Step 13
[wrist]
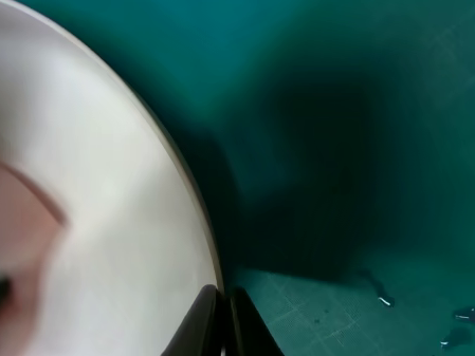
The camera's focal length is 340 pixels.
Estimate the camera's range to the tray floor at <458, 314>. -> 98mm
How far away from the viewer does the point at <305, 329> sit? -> 112mm
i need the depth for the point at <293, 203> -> 104mm
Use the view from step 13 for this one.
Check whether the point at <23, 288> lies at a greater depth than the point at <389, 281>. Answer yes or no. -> yes
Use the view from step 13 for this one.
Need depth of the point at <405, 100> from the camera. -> 90mm
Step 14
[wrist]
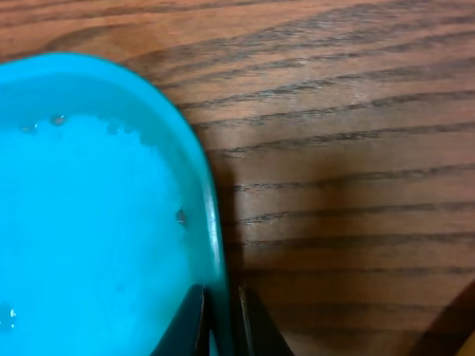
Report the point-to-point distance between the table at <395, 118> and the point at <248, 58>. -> 47mm
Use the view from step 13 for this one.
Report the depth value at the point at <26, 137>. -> 119mm
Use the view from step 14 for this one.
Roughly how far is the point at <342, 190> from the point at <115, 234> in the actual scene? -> 71mm
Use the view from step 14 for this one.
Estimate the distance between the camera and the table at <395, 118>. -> 101mm
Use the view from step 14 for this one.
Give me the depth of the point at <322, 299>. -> 104mm
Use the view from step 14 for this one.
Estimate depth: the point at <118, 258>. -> 107mm
